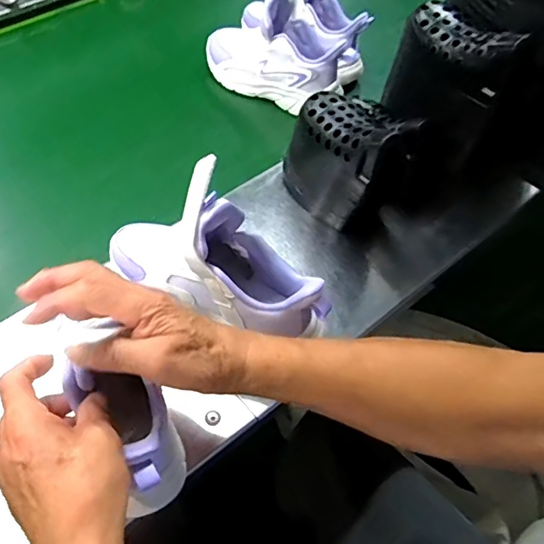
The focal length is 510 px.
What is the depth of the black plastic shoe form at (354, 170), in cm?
53.8
